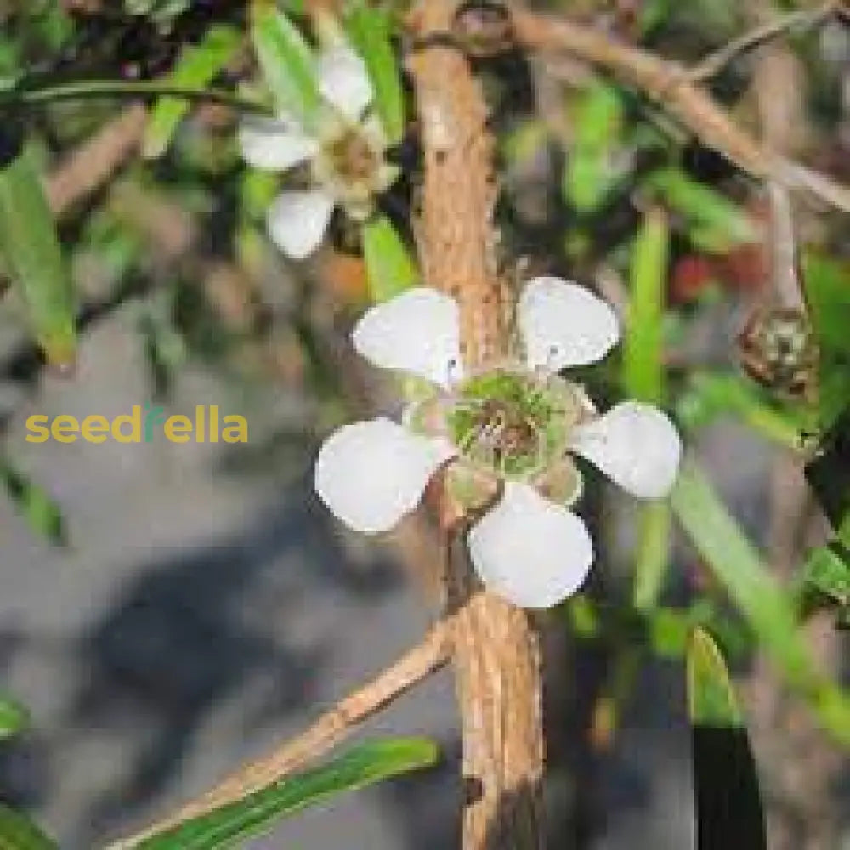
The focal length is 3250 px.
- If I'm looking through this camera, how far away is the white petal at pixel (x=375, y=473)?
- 17.1 cm
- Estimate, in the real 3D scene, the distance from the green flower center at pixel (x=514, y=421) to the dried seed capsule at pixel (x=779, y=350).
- 1.9 cm
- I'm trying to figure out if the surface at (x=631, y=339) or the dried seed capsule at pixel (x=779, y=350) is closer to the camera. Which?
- the dried seed capsule at pixel (x=779, y=350)
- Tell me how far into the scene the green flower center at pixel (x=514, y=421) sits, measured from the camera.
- 17.6 cm
